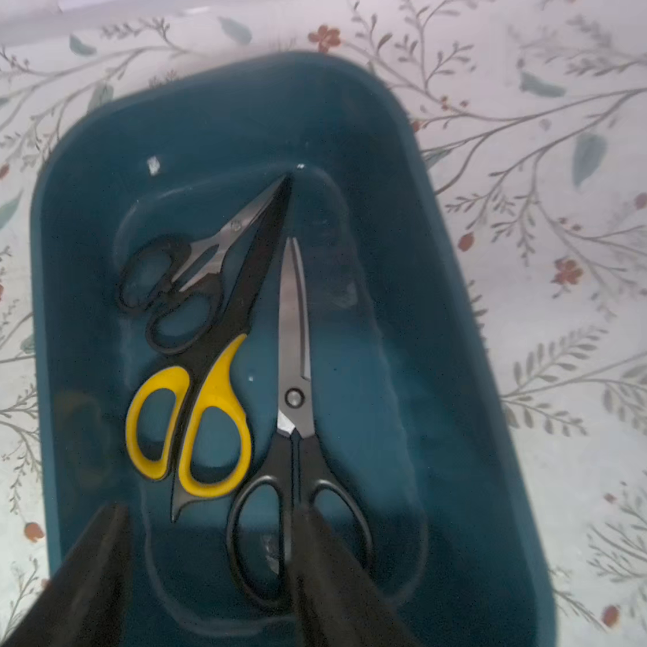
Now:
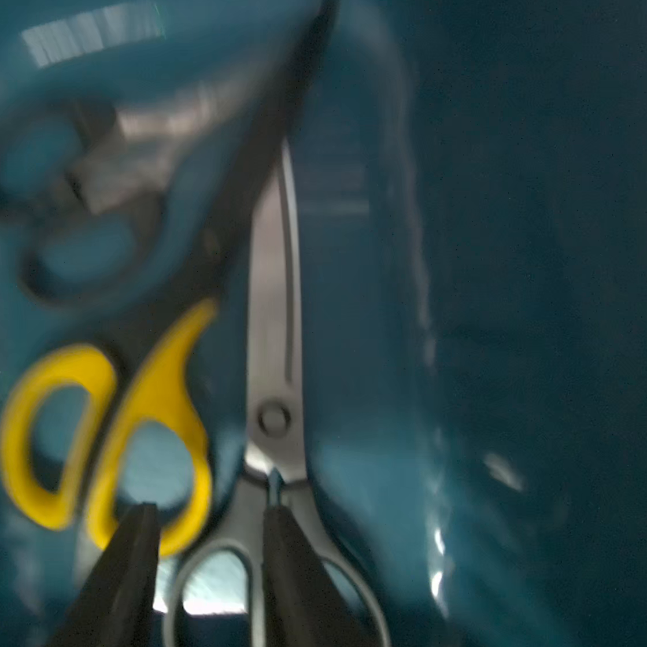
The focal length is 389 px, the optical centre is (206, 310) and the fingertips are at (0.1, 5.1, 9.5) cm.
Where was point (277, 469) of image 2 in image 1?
[296, 429]
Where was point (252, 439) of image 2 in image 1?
[281, 411]
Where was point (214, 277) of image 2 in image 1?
[246, 317]
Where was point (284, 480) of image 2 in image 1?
[301, 436]
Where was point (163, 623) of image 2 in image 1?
[227, 533]
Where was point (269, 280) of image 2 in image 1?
[289, 315]
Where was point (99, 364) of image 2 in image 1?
[180, 374]
